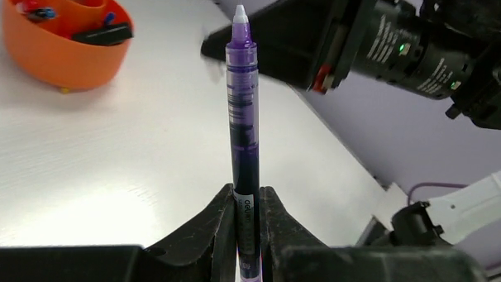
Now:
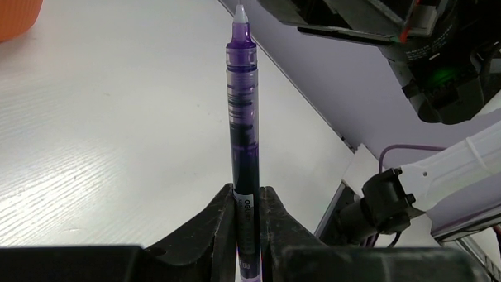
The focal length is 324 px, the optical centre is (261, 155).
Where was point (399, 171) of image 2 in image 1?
[427, 204]
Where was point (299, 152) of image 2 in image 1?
[331, 187]
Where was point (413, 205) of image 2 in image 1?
[441, 236]
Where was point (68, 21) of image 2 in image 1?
[137, 72]
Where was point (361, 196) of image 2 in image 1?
[391, 229]
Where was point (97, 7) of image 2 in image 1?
[160, 60]
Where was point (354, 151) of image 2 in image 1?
[386, 189]
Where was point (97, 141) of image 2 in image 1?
[157, 170]
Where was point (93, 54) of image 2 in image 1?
[155, 99]
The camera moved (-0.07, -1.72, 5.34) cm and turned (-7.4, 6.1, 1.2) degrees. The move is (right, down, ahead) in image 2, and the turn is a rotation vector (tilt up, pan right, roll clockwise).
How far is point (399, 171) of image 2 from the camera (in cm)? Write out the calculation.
In image 1: (427, 204)
Lens distortion: small
Without the rotation = (427, 204) rotated by (7.4, -6.1, -1.2) degrees = (385, 158)
Disparity in x = 385 - 399 = -14 px
Pixels from centre = 385 - 261 = 124 px
Depth = (focal length * move right - pixels from centre * move ahead) / disparity = (324 * (-0.07) - 124 * 5.34) / (-14) = (-22.68 - 662.16) / (-14) = -684.84 / (-14) = 48.9 cm
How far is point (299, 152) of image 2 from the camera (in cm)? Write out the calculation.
In image 1: (331, 187)
Lens distortion: small
Without the rotation = (331, 187) rotated by (7.4, -6.1, -1.2) degrees = (296, 144)
Disparity in y = 144 - 152 = -8 px, too small to triangulate
Estimated depth ~ 62.7 cm
